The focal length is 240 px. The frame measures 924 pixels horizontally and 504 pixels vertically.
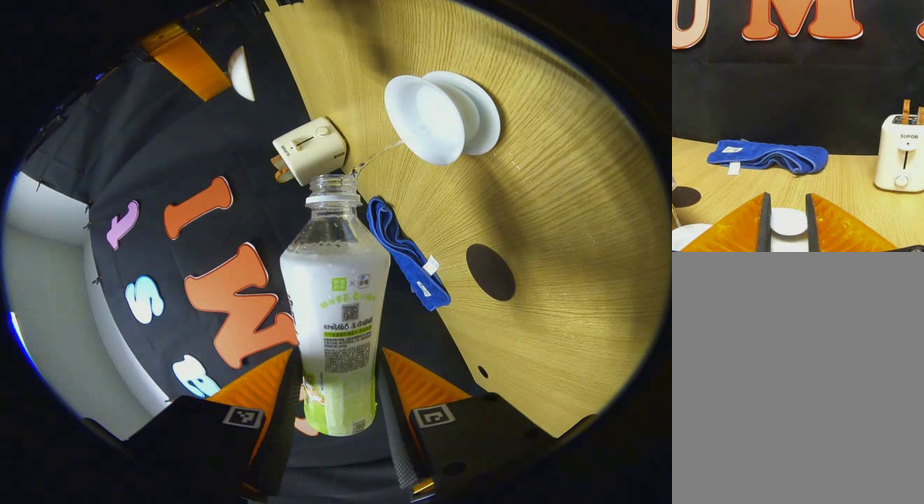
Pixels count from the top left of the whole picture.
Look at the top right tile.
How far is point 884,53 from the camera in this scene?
0.557 meters

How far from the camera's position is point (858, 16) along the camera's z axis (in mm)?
543

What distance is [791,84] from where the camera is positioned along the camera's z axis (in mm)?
657

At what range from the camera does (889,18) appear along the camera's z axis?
520mm

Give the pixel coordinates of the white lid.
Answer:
(787, 223)

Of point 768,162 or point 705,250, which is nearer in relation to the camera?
point 705,250

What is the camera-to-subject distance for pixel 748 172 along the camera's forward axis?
580 mm

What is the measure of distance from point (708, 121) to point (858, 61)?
1.739 feet

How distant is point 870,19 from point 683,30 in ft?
2.036

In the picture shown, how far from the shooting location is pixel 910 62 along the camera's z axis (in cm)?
54.3

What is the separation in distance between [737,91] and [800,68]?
0.703 ft

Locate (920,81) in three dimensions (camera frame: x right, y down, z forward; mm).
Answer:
(323, -120, 551)

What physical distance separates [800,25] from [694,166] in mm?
526

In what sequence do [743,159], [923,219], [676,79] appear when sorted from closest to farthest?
[923,219] → [743,159] → [676,79]

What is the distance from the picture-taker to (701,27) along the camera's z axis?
0.673 meters

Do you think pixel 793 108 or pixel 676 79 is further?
pixel 676 79

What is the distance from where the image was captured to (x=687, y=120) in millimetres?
785

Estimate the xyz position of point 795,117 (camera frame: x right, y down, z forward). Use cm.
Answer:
(-0.6, -2.9, 68.6)
